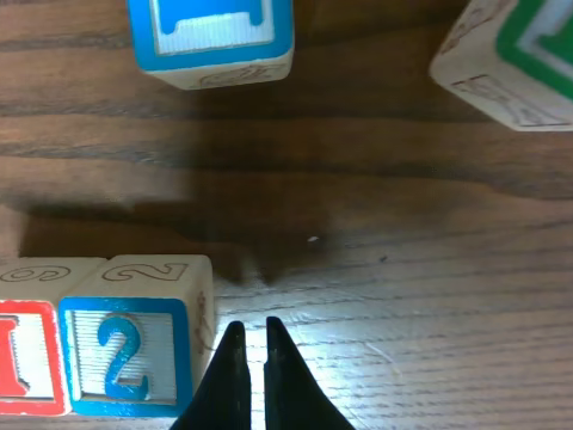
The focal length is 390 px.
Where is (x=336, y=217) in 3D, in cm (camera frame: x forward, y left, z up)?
(10.8, -1.3, -0.1)

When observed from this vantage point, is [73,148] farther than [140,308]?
Yes

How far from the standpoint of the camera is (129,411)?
8.5 centimetres

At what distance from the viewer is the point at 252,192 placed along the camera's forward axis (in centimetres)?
10.6

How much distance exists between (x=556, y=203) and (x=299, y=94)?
74 millimetres

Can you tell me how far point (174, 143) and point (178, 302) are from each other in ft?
0.147

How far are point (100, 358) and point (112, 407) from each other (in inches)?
0.50

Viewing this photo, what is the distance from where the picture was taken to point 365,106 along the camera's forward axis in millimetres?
103

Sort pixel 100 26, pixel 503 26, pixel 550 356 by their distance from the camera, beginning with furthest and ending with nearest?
pixel 550 356 → pixel 100 26 → pixel 503 26

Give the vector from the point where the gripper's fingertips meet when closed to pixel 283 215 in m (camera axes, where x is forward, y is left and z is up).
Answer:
(0.013, -0.009, 0.034)

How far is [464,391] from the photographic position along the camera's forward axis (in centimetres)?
12.0

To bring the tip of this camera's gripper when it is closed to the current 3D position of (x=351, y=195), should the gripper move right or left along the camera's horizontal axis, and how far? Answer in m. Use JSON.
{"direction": "right", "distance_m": 0.028}

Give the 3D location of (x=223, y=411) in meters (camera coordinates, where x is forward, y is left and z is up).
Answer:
(0.060, 0.010, -0.031)

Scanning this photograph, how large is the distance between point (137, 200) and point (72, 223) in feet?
0.070

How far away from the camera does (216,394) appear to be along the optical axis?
6.0cm

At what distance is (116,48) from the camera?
98mm

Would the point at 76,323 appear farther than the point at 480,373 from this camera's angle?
No

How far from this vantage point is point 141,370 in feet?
0.274

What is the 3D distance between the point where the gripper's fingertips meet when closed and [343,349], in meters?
0.035

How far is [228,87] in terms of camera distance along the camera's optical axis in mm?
101

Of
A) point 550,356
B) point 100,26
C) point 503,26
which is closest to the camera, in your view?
point 503,26

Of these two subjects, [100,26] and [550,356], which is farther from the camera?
[550,356]

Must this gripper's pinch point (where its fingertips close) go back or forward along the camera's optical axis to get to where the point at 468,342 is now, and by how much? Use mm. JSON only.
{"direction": "forward", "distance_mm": 22}

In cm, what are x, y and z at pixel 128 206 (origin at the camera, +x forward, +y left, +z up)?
(10.6, 4.5, 0.3)

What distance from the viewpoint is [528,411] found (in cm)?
12.1

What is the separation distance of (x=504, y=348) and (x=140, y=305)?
0.102 metres

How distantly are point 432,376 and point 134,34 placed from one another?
11.9cm
